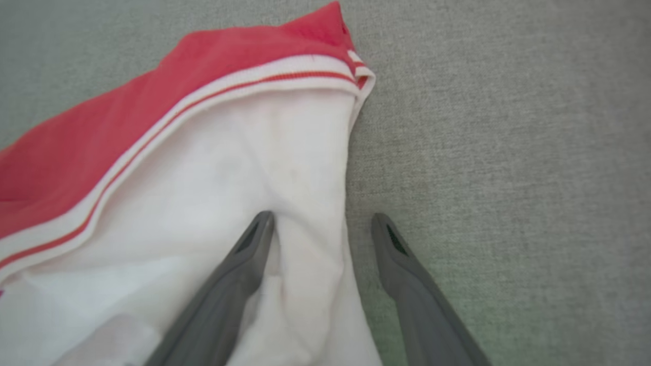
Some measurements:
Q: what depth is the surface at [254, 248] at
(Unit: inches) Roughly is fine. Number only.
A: 3
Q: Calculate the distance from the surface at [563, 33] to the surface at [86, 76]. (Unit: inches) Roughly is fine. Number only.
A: 10
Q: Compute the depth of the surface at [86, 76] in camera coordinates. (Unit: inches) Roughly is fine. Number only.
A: 6
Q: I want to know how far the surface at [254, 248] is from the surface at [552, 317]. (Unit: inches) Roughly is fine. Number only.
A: 4
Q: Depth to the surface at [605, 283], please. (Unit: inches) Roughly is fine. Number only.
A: 3
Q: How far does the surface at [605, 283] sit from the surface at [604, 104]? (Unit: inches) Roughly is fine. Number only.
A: 3
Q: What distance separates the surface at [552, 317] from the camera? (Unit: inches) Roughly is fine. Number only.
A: 3
